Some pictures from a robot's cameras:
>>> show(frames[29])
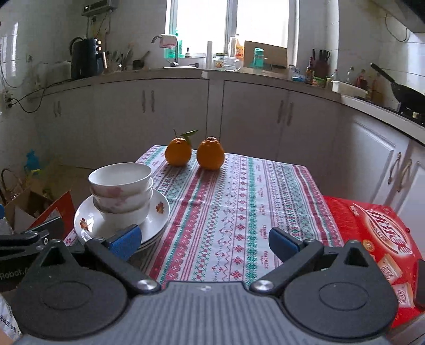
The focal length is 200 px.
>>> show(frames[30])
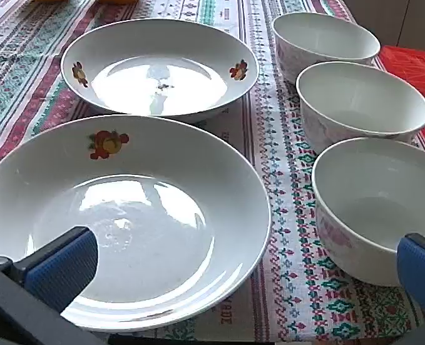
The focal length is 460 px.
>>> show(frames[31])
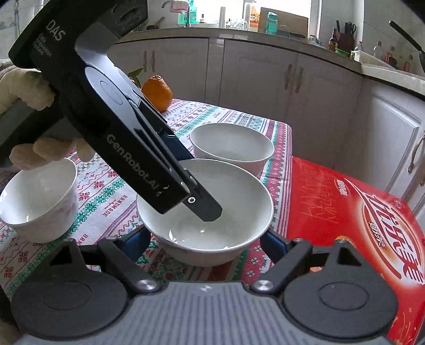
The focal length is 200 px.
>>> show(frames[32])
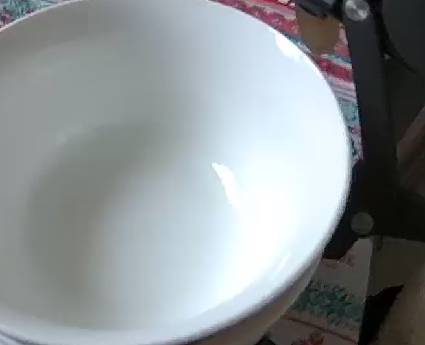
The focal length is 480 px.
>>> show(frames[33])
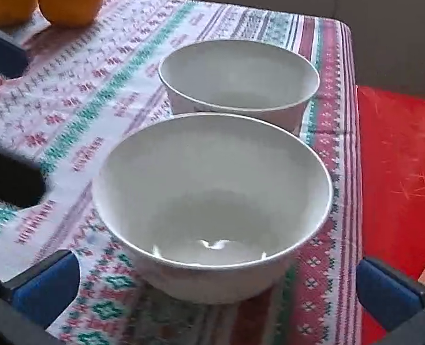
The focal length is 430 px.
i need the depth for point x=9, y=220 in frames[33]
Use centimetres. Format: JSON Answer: {"value_cm": 24.3}
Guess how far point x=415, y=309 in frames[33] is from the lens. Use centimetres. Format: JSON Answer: {"value_cm": 9.7}
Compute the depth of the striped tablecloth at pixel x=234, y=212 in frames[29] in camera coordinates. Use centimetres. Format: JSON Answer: {"value_cm": 41.7}
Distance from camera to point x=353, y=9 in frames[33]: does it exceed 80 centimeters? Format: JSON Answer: {"value": true}
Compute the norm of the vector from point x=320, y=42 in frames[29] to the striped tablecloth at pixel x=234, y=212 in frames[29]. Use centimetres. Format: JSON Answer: {"value_cm": 166.9}
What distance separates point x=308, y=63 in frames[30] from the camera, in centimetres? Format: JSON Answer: {"value_cm": 40.9}
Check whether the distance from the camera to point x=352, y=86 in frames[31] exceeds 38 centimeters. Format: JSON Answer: {"value": true}
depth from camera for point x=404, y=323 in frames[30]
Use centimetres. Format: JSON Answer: {"value_cm": 25.0}
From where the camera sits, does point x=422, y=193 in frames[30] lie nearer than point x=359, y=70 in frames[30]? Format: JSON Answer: {"value": true}
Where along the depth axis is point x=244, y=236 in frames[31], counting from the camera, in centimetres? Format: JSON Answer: {"value_cm": 15.3}
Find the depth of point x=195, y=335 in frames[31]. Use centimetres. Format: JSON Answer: {"value_cm": 3.6}
